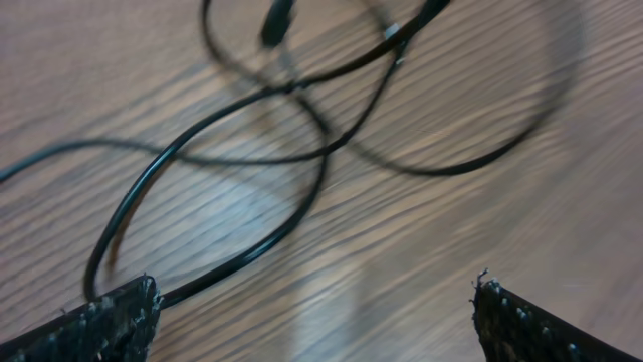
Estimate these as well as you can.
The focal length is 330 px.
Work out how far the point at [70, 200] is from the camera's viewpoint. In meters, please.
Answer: 0.179
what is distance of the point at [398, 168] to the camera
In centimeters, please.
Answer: 22.7
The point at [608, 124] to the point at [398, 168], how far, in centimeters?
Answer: 20.8
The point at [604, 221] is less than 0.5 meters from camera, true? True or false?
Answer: true
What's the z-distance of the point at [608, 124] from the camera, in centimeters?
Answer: 28.1
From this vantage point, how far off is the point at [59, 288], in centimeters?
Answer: 16.5
